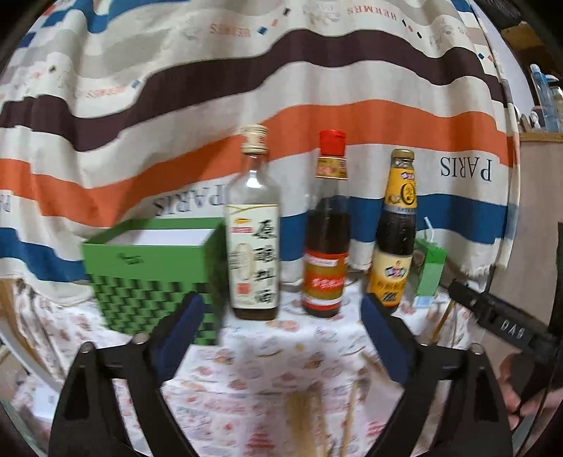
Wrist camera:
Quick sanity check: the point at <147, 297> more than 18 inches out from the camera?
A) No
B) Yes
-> A
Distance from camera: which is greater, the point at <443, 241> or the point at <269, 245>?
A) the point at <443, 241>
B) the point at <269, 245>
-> A
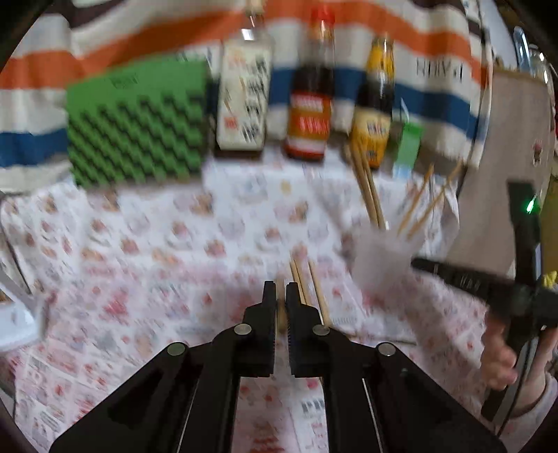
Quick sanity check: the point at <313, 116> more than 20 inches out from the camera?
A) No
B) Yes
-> A
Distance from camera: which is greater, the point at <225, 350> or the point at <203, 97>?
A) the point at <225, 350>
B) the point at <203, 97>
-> B
